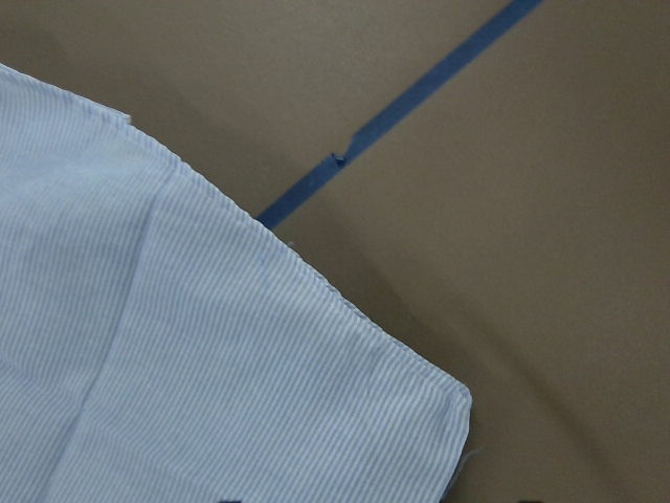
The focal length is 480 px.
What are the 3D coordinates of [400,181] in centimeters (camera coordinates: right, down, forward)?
(2.9, -3.1, 22.1)

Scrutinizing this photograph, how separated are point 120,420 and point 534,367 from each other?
182 mm

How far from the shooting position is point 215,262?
208 millimetres

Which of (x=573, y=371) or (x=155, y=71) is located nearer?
(x=573, y=371)

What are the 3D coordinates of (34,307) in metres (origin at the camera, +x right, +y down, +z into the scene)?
(-0.139, 0.026, 0.222)

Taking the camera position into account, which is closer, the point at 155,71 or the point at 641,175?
the point at 641,175

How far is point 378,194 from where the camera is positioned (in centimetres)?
22.2

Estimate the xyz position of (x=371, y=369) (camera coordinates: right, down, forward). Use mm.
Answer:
(14, 49, 198)

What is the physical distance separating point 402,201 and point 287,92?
0.079 meters

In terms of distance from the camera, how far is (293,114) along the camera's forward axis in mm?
234

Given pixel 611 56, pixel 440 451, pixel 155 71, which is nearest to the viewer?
pixel 440 451

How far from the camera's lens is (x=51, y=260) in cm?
21.9

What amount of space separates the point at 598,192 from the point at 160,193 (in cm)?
18.8

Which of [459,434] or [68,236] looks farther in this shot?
[68,236]

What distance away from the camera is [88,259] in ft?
0.711

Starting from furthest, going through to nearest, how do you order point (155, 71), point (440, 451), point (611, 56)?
point (155, 71)
point (611, 56)
point (440, 451)

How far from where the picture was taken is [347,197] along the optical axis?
0.224 m

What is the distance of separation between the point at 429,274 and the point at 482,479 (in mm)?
88

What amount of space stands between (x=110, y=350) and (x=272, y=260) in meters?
0.087

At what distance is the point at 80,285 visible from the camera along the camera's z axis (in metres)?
0.219

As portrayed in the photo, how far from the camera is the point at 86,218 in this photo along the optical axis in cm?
21.3

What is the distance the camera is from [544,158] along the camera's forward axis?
0.212 metres
